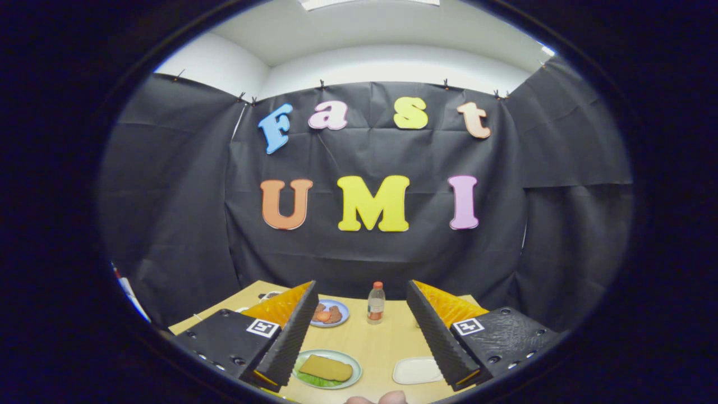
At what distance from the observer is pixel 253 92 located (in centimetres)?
107.7

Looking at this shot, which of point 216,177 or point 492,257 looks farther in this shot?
point 216,177

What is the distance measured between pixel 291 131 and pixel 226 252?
97.1 cm

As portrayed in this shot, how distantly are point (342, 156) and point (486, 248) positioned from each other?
3.163ft

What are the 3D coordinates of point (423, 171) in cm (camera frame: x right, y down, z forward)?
(29.3, -19.5, 85.5)

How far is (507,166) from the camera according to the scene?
767mm

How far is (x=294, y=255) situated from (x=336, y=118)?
3.022 ft

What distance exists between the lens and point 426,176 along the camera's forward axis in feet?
2.793

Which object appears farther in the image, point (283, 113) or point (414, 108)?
point (283, 113)

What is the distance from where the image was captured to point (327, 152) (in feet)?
3.021

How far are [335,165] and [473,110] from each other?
3.084ft

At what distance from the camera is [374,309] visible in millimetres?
529

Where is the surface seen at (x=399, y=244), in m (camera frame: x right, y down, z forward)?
(0.172, 0.216, 0.851)

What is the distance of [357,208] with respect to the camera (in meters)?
0.888

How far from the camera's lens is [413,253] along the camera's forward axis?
32.85 inches

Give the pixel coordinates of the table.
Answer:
(381,345)

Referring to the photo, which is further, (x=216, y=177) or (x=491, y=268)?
(x=216, y=177)

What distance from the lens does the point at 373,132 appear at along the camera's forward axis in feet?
2.930
